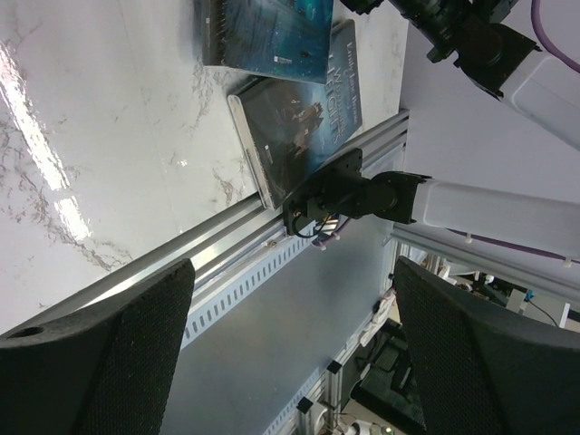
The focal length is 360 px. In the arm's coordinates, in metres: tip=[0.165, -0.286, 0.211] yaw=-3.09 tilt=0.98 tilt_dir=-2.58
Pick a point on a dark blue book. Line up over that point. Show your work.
Dark blue book: at (275, 38)
Where the gripper would land: (75, 171)
Gap right in the image ≈ 0.181 m
Gap up in the image ≈ 0.088 m
Image right, in the arm's axes = (cos(yaw), sin(yaw)) = (cos(-3.09), sin(-3.09)) = (-0.999, -0.052)
Image up, in the arm's axes = (-sin(yaw), cos(yaw)) = (0.052, -0.999)
Move = gap right × image right + gap up × image up = 0.181 × (-0.999, -0.052) + 0.088 × (0.052, -0.999) = (-0.176, -0.097) m
Goal = tip + move = (0.165, -0.286) + (-0.176, -0.097) = (-0.011, -0.383) m
Distance to move = √((-0.176)² + (-0.097)²) = 0.201 m
Already lined up (within 0.02 m)? 0.201 ≥ 0.02, so no
